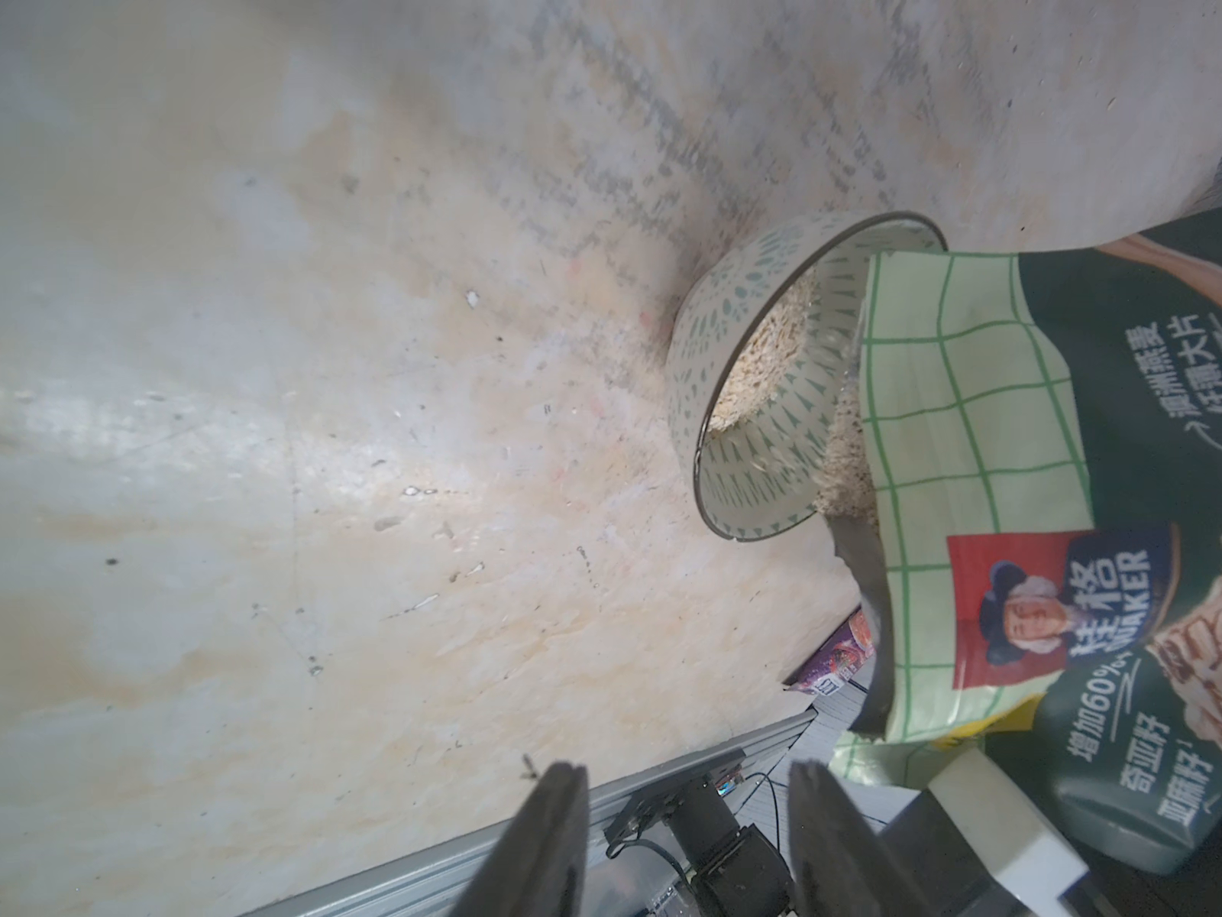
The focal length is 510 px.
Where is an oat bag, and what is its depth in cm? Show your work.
Position in the image: (1126, 406)
Edges: (1111, 244), (1111, 854)
Span in pixels = 854 - 244 = 610 px
Physical span ≈ 16.2 cm
Distance = focal length × physical span / span in pixels = 510 × 16.2 / 610 = 13.5 cm
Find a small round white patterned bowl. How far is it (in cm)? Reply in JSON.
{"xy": [754, 463], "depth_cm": 23.0}
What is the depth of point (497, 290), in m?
0.151
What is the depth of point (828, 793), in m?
0.079
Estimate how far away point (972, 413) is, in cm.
12.8
